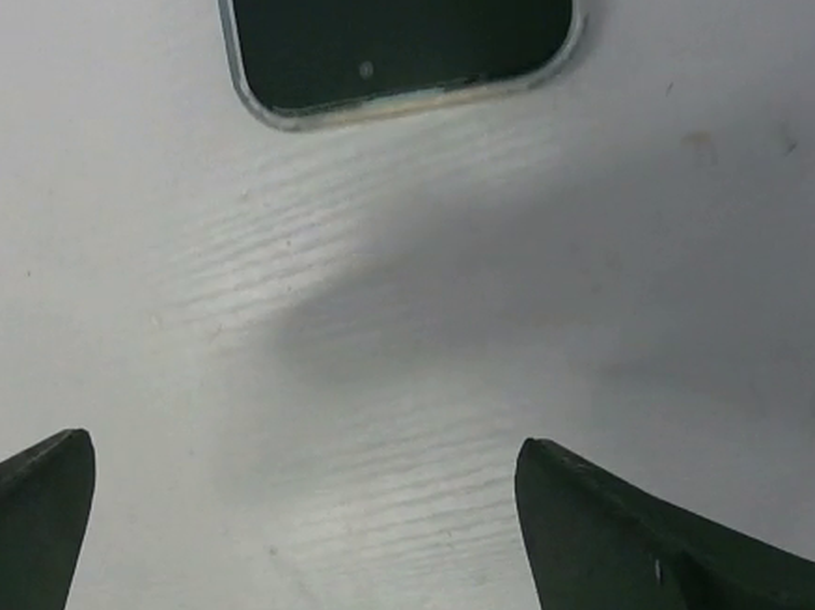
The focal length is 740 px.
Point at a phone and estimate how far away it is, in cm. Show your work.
Pixel: (357, 12)
Edges: (224, 19), (582, 19)
Size in the image = 582 - 224 = 358 px
Physical size: about 7.5 cm
Distance from the camera = focal length * physical size / size in the image = 740 * 7.5 / 358 = 15.5 cm
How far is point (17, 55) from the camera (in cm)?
18.8
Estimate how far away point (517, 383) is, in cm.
17.3
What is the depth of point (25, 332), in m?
0.212
